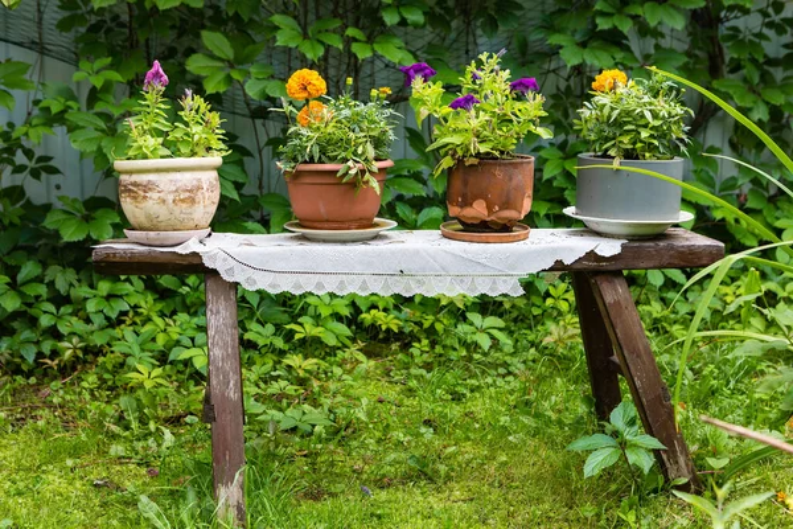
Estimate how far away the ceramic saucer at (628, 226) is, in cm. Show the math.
Endpoints: (563, 213), (694, 218)
Real size ≈ 35.0 cm
Size in the image = √((694 - 563)² + (218 - 213)²) = 131 px
Focal length ≈ 920 px
Distance = focal length × real size / size in the image = 920 × 35.0 / 131 = 245.8 cm
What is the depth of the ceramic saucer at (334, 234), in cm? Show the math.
Endpoints: (284, 227), (397, 224)
Real size ≈ 30.1 cm
Size in the image = √((397 - 284)² + (227 - 224)²) = 113 px
Distance = focal length × real size / size in the image = 920 × 30.1 / 113 = 245.1 cm
